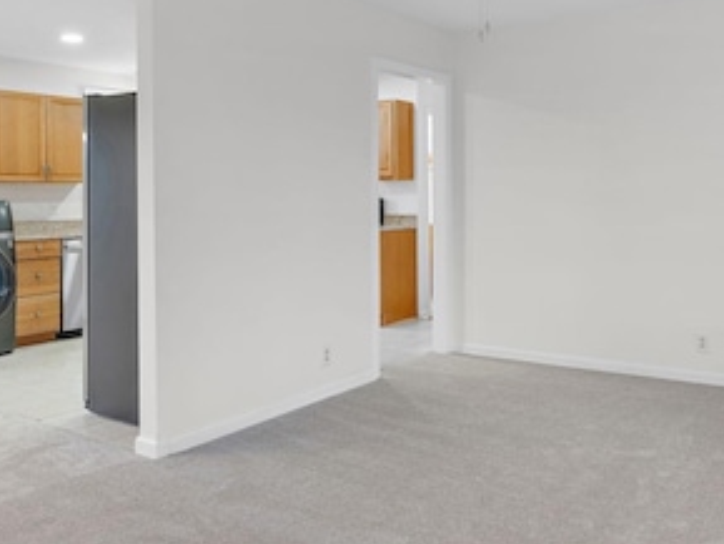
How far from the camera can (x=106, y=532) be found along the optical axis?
9.49ft

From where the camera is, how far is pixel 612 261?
4.78 metres

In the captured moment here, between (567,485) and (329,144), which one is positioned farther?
(329,144)

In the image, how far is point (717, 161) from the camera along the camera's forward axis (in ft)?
14.1

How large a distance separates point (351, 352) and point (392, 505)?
1810 mm

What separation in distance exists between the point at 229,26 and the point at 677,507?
306 centimetres

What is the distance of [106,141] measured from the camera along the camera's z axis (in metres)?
4.10

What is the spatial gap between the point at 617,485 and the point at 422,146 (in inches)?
191

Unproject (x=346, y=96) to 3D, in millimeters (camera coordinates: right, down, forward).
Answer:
(-77, -1123, 4534)

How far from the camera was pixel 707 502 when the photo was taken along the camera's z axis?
283 cm

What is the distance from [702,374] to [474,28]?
2904 millimetres

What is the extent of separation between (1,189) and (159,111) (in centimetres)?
385

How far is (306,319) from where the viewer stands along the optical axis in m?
4.39

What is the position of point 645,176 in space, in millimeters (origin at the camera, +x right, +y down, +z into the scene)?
(1891, -637, 4587)

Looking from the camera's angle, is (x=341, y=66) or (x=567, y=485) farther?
(x=341, y=66)

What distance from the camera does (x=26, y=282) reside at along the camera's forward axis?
631cm

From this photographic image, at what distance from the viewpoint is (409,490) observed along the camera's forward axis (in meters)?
3.12

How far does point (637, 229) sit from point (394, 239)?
2.87m

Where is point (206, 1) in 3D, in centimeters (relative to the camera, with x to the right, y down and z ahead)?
(-76, -137, 363)

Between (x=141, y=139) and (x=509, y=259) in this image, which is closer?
(x=141, y=139)

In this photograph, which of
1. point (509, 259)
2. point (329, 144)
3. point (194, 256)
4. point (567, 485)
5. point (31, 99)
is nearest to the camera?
point (567, 485)

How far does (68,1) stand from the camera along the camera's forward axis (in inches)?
181

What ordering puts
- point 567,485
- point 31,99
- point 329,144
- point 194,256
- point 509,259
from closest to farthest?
point 567,485 → point 194,256 → point 329,144 → point 509,259 → point 31,99
